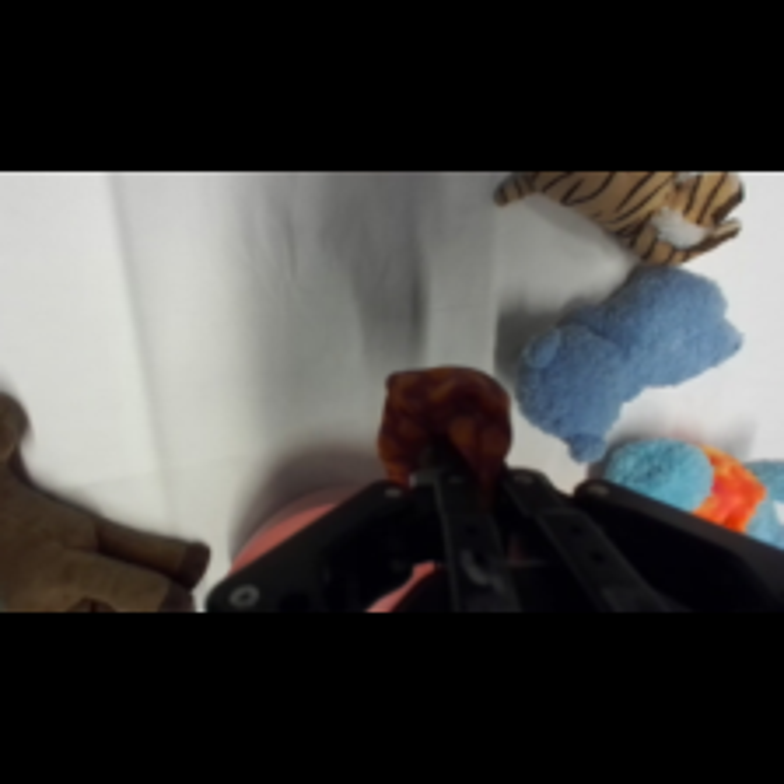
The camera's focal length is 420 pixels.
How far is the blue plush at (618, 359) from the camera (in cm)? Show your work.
Actual span: about 14.5 cm
Edge pixels: (536, 422), (716, 284)
Span in pixels = sqrt((716 - 536)^2 + (422 - 284)^2) = 227 px
Distance from the camera = focal length * actual span / span in pixels = 420 * 14.5 / 227 = 26.8 cm
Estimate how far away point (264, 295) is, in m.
0.28
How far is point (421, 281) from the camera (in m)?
0.29
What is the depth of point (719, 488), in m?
0.29
